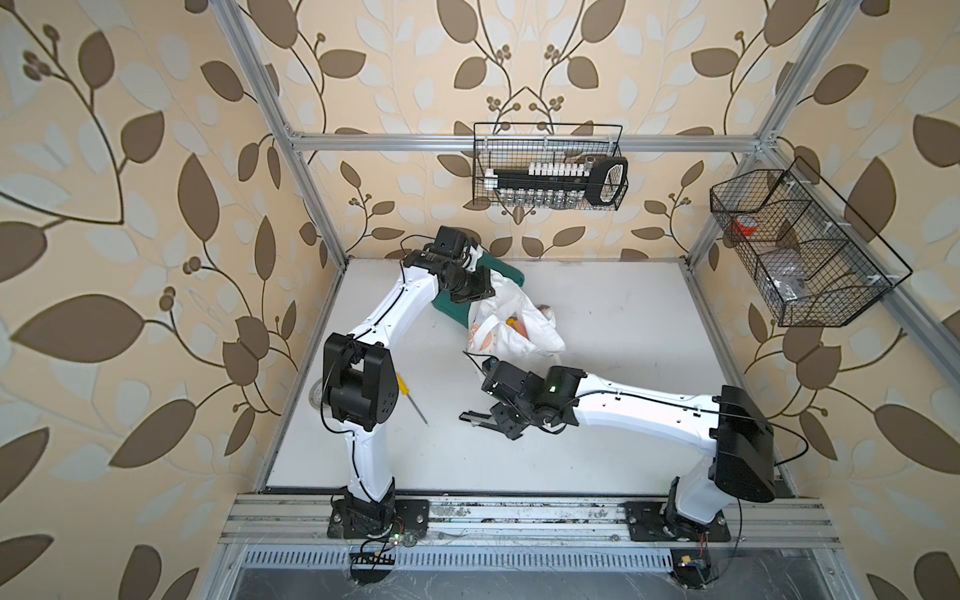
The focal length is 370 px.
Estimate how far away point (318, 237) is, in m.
1.139
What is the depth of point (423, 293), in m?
0.619
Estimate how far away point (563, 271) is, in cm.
121.8
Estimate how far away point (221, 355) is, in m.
0.737
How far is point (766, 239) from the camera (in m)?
0.848
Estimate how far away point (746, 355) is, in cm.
99.4
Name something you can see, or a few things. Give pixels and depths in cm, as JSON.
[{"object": "aluminium base rail", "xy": [247, 522], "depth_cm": 75.7}, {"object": "yellow handle screwdriver", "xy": [401, 382], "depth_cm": 94.0}, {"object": "clear plastic bag in basket", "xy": [786, 268], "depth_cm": 73.9}]
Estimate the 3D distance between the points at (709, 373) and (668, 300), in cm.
25.9
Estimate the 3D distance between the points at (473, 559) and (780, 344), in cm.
85.3
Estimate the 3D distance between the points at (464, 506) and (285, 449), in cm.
44.2
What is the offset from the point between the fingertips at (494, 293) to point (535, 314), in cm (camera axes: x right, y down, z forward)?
10.0, 5.1, 0.5
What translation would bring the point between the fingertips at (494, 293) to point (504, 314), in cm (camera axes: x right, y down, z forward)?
2.9, 5.5, 12.0
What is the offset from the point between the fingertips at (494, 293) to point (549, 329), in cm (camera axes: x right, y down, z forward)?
13.8, 8.9, 2.4
